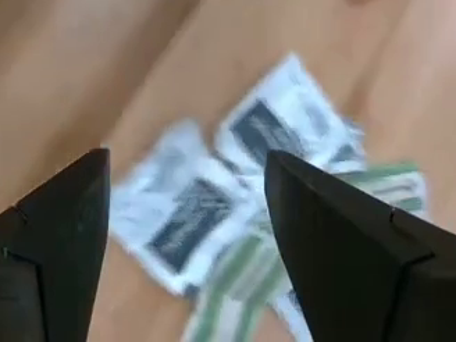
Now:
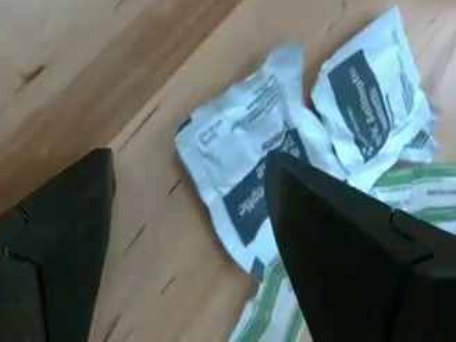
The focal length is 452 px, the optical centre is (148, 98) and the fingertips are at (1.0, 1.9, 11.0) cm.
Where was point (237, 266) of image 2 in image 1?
[170, 293]
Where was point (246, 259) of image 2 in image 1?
[179, 286]
